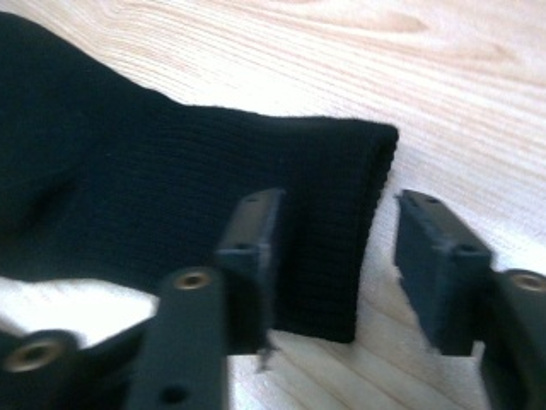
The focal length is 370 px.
* **camera-to-pixel x=454, y=60 distance:** 144 millimeters
* **greater camera distance (pixel x=482, y=303, pixel x=255, y=200):** Pixel x=255, y=200
* **viewer distance to pixel x=110, y=122:** 150 millimeters
* **pixel x=121, y=28 or pixel x=193, y=281 farther away:** Pixel x=121, y=28
* **depth of pixel x=31, y=180:** 136 millimeters
